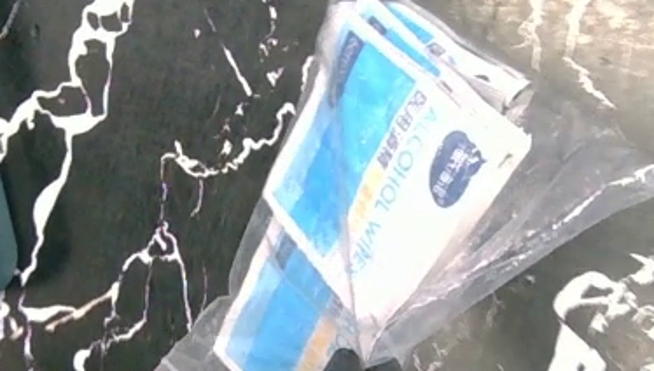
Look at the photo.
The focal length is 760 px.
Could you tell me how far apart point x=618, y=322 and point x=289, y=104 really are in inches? 5.2
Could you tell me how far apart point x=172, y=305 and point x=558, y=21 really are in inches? 6.5
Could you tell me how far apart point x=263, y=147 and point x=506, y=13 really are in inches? 3.5
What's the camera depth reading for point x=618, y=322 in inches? 9.6
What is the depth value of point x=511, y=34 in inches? 9.4
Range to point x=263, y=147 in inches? 10.3
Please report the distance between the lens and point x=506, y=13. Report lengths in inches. 9.4
